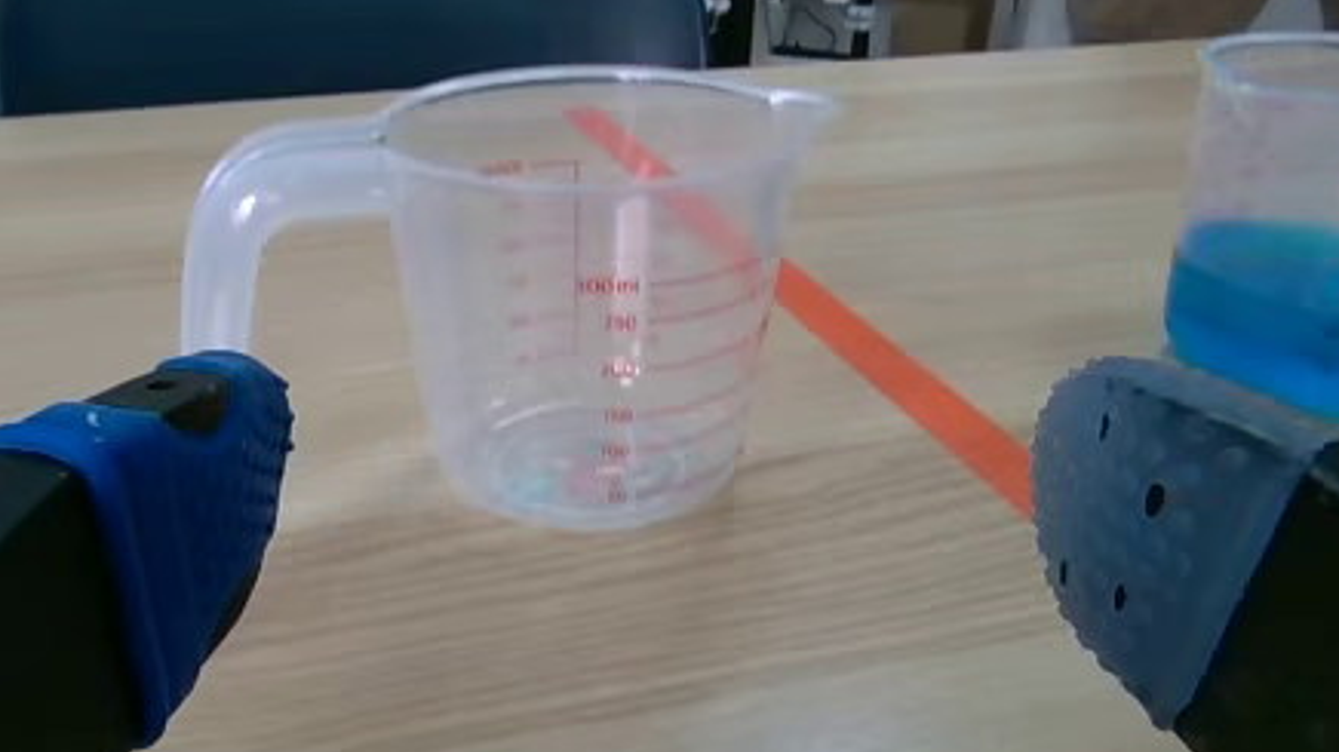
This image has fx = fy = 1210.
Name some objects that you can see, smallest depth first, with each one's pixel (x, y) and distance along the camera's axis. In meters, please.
1. clear plastic measuring cup: [588, 259], 0.231 m
2. orange tape strip: [981, 443], 0.311 m

